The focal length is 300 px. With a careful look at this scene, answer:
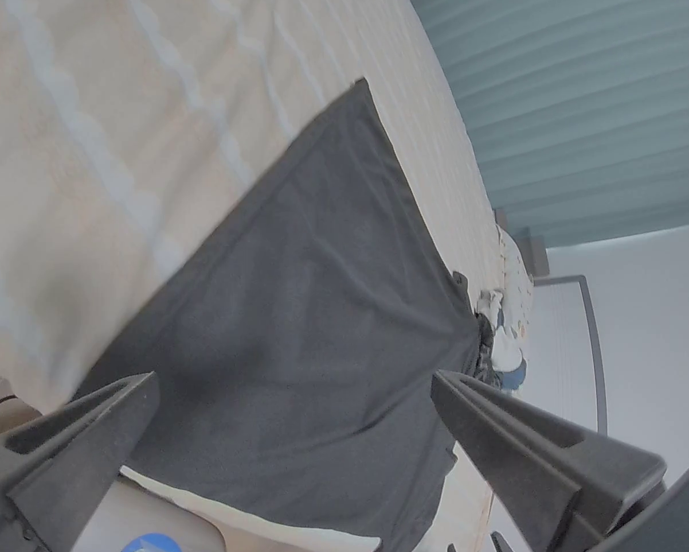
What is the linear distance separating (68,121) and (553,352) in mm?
1800

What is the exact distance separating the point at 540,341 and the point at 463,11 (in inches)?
65.17

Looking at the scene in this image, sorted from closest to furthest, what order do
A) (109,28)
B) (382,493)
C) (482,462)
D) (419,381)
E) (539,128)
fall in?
1. (482,462)
2. (109,28)
3. (382,493)
4. (419,381)
5. (539,128)

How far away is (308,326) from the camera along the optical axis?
221mm

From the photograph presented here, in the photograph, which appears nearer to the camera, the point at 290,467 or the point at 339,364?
the point at 290,467

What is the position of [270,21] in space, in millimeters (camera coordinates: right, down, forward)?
(-60, -234, 209)

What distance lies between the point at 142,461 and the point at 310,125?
273 millimetres

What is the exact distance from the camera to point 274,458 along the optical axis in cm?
18.9

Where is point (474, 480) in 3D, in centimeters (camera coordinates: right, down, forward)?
(39.8, 60.4, 78.1)

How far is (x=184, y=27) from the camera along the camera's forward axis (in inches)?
5.48

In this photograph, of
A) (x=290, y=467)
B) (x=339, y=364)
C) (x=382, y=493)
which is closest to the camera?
(x=290, y=467)

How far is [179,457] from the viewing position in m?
0.137

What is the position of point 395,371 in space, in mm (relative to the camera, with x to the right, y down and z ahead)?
(60, 110, 344)

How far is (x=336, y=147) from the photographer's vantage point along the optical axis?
270 millimetres

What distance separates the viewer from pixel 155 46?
12.4 cm

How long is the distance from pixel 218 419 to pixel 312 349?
0.087 m

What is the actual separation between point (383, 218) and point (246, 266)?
0.670 feet

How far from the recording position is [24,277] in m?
0.080

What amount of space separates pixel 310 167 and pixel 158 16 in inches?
6.44

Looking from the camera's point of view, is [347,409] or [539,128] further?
[539,128]

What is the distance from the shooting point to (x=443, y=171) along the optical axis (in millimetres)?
666

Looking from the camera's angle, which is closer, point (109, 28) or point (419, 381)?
point (109, 28)

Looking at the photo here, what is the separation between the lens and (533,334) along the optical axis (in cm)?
146.2
